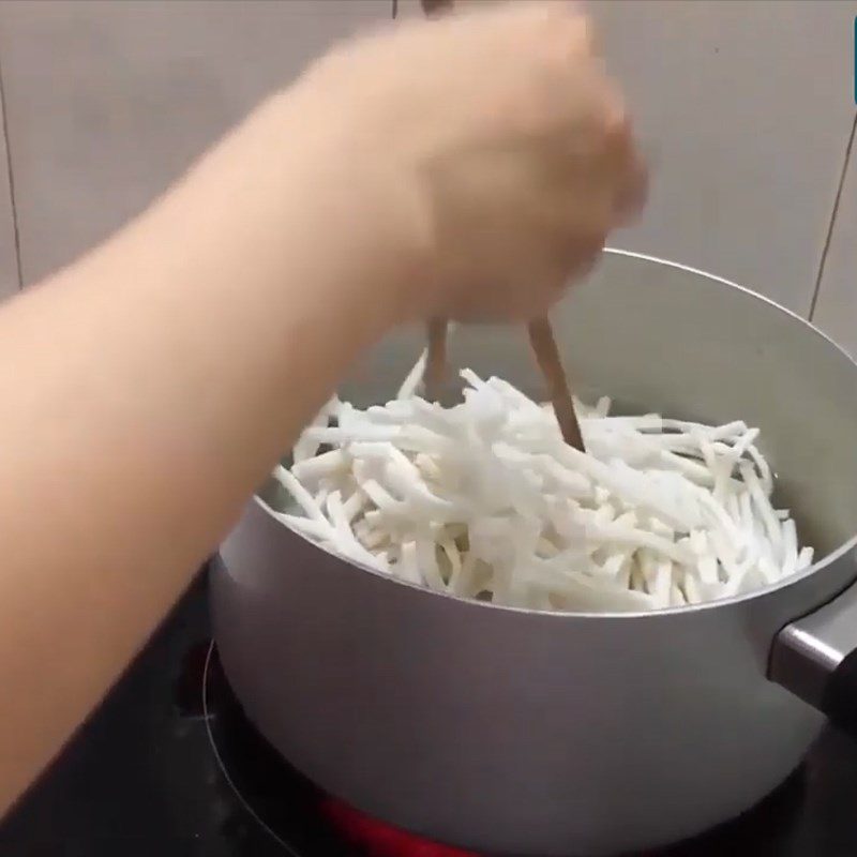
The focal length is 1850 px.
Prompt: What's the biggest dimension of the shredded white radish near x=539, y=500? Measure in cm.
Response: 16.5 centimetres

